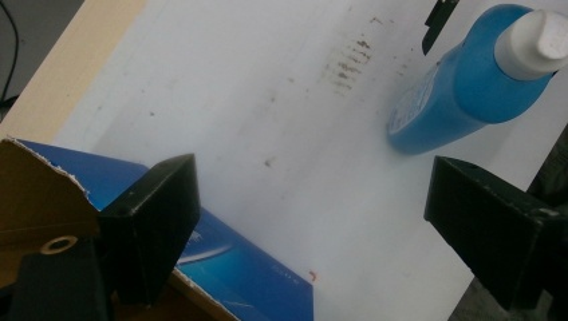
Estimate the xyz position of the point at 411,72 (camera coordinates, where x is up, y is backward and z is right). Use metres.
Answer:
(0.102, -0.335, 0.148)

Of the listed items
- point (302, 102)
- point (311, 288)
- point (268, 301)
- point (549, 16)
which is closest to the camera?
point (549, 16)

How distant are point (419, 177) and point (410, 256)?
8.7cm

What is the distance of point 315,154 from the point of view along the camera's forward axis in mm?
334

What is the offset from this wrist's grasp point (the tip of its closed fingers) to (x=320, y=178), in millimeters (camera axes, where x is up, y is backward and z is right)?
(-13, -218, 32)

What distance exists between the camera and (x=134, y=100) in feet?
1.174

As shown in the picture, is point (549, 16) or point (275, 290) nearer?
point (549, 16)

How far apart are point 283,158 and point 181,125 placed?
0.130 m

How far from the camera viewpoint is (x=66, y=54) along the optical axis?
38.4 centimetres

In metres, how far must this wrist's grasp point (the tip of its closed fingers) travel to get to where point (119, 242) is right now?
0.068

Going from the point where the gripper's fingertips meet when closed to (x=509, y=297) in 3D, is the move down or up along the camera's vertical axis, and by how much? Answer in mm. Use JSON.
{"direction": "down", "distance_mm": 25}

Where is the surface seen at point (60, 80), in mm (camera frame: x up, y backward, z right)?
(106, -381, -295)

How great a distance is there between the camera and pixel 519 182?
316 millimetres

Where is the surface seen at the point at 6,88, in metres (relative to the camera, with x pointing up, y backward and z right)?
(0.288, -1.160, -1.116)

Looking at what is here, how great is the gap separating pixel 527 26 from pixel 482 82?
32 mm

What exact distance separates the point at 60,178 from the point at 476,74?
1.057 ft

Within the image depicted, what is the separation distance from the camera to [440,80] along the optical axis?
0.199 meters

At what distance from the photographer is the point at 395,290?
31.4 cm

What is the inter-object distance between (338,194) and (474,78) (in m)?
0.188

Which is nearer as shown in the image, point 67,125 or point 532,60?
point 532,60

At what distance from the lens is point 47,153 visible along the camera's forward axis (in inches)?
7.89

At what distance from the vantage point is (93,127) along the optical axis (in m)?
0.359

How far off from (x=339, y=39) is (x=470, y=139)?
0.188m

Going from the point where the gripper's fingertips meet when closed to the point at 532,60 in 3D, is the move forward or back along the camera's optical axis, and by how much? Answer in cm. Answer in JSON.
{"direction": "forward", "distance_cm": 2.7}

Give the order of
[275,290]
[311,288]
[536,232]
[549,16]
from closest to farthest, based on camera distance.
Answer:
[536,232]
[549,16]
[275,290]
[311,288]

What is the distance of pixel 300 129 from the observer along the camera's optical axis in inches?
13.32

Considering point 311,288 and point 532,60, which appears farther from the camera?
point 311,288
